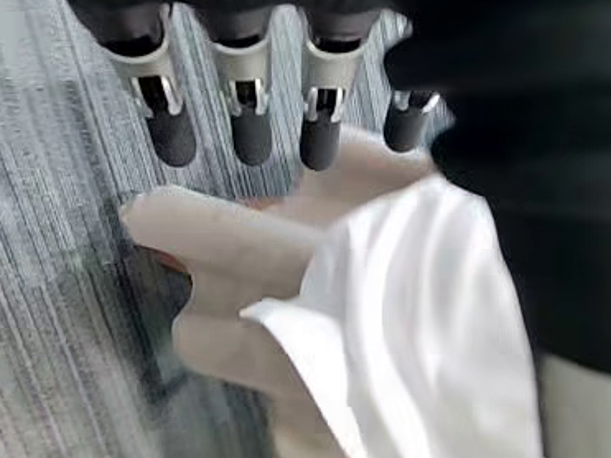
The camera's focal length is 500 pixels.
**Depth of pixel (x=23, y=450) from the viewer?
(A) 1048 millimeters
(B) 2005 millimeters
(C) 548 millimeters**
C

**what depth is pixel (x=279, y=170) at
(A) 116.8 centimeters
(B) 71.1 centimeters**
B

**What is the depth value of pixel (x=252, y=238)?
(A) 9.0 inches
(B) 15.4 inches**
B

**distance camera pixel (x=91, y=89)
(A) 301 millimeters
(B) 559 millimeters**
B

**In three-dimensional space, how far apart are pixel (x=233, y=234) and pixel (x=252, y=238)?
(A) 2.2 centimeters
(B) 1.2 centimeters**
A

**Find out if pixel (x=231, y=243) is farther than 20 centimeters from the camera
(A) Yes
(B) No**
A

